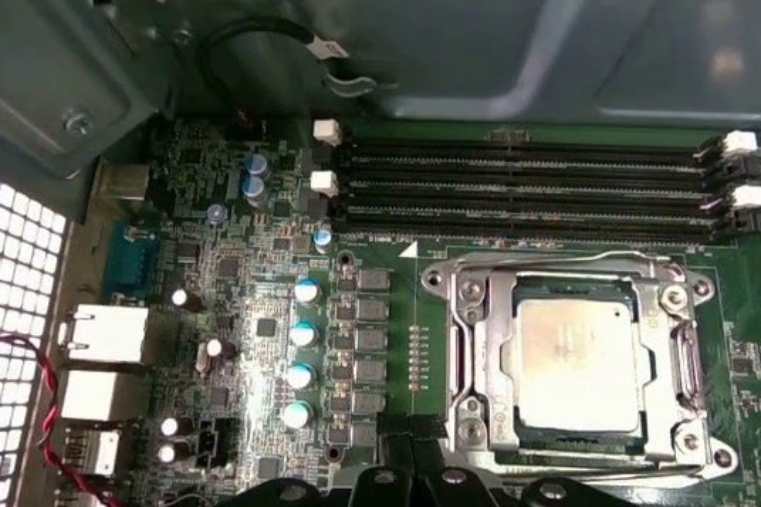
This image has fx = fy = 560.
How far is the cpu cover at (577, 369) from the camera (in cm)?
18.4
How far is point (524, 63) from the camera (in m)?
0.189
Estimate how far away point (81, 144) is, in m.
0.157
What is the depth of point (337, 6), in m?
0.167
